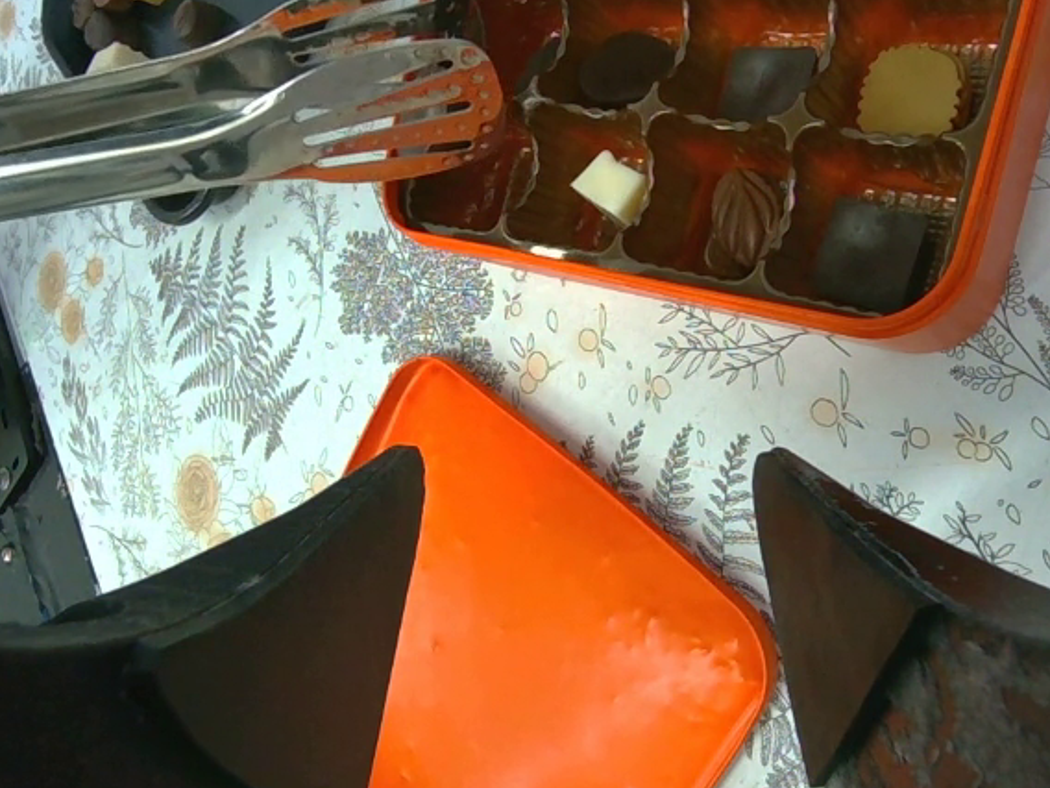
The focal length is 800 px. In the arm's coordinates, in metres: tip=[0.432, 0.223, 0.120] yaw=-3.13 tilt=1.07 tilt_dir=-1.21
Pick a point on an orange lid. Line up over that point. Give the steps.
Orange lid: pixel (581, 679)
Spot straight below the gripper: (789, 454)
Offset right in the picture ≈ -0.076 m
Offset up in the picture ≈ -0.077 m
Picture right, in the arm's axes = (cos(yaw), sin(yaw)) = (cos(-3.13), sin(-3.13)) = (-1.000, -0.012)
Picture up, in the arm's axes = (-sin(yaw), cos(yaw)) = (0.012, -1.000)
Move = offset right × picture right + offset up × picture up = -0.076 × (-1.000, -0.012) + (-0.077) × (0.012, -1.000) = (0.075, 0.078) m
Target = tip + move = (0.432, 0.223) + (0.075, 0.078) = (0.507, 0.301) m
Length of the move = √(0.075² + 0.078²) = 0.108 m
Lined up to begin with (within 0.02 m)? 0.108 ≥ 0.02, so no
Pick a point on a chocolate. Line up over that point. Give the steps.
Chocolate: pixel (631, 61)
Spot straight below the gripper: (789, 454)
Offset right in the picture ≈ -0.038 m
Offset up in the picture ≈ 0.123 m
Picture right, in the arm's axes = (cos(yaw), sin(yaw)) = (cos(-3.13), sin(-3.13)) = (-1.000, -0.012)
Picture up, in the arm's axes = (-sin(yaw), cos(yaw)) = (0.012, -1.000)
Move = offset right × picture right + offset up × picture up = -0.038 × (-1.000, -0.012) + 0.123 × (0.012, -1.000) = (0.039, -0.123) m
Target = tip + move = (0.432, 0.223) + (0.039, -0.123) = (0.471, 0.100) m
Length of the move = √(0.039² + (-0.123)²) = 0.129 m
Lined up to begin with (within 0.02 m)? 0.129 ≥ 0.02, so no
